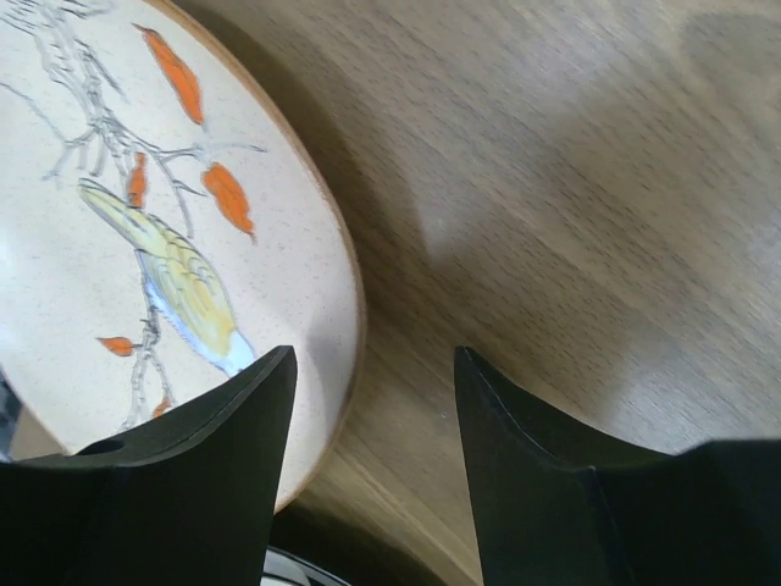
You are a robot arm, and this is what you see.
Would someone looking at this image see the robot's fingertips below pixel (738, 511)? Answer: no
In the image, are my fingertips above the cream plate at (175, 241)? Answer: no
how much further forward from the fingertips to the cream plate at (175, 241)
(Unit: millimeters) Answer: 49
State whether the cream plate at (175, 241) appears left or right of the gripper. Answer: left
